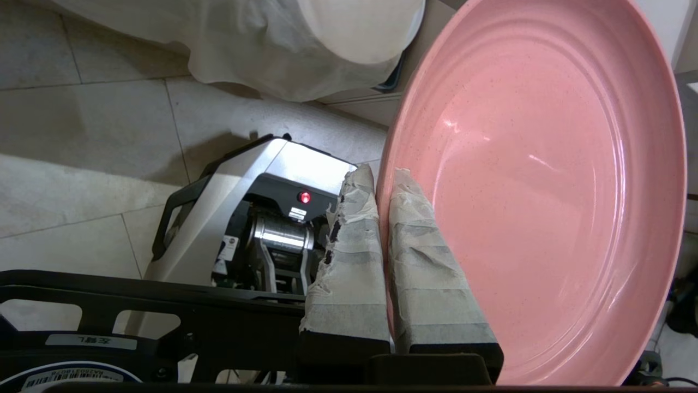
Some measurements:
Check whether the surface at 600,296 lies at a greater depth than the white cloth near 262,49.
no

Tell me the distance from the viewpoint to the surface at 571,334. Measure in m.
about 0.182 meters

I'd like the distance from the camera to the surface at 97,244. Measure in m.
about 0.941 meters

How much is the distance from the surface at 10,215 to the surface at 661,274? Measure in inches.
about 47.0 inches

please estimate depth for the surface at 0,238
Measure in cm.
about 85.6 centimeters

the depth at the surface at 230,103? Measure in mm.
about 1016 millimeters

